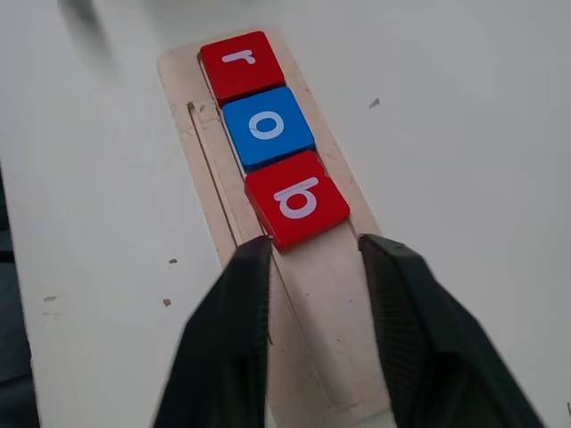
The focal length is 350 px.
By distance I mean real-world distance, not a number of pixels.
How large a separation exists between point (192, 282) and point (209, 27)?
128 millimetres

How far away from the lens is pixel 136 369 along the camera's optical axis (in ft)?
0.433

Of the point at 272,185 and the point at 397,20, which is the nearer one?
the point at 272,185

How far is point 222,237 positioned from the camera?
14.5 cm

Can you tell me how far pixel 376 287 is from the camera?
0.090 m

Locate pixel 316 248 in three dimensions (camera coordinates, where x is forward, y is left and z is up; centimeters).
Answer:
(14.5, -1.5, -1.5)

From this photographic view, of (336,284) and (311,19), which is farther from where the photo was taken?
(311,19)

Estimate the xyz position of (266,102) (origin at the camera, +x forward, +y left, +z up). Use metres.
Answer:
(0.155, 0.006, 0.048)

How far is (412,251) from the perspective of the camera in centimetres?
8.2

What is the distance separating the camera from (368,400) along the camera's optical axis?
130 mm

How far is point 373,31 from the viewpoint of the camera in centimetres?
18.4

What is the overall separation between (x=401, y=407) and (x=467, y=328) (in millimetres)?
24

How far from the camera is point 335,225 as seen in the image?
0.469 feet

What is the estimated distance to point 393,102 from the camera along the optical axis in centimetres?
17.1

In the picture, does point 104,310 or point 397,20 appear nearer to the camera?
point 104,310

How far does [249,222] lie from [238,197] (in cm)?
1.2

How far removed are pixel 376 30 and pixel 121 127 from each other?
0.138 meters

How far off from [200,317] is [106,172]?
4.33 inches

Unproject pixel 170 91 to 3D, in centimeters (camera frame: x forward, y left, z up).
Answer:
(16.1, 5.0, 5.6)

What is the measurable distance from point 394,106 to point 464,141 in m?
0.037

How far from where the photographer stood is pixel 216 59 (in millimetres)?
161
